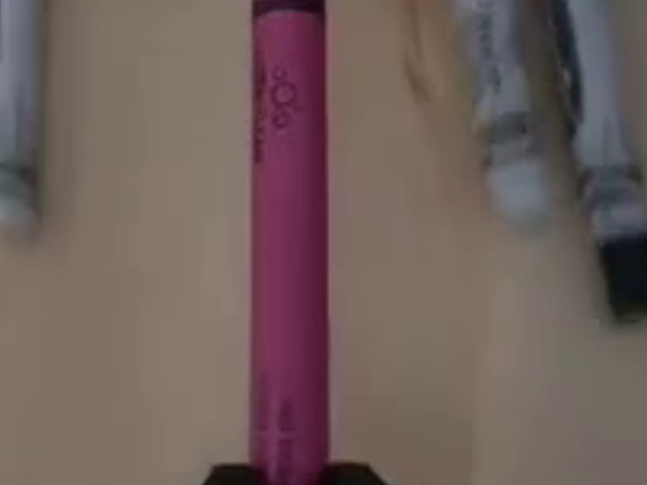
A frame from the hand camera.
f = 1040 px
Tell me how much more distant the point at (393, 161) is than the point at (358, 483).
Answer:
6.1 centimetres
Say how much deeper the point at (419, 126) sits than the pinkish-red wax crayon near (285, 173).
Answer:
5.1 centimetres
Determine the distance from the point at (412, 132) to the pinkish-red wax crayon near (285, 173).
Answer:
5.4 centimetres
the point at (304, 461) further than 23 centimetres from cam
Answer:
no
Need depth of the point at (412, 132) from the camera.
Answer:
16.2 centimetres
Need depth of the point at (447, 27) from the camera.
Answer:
16.5 centimetres
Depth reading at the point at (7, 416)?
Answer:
15.5 centimetres
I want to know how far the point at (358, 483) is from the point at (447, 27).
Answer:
8.8 centimetres
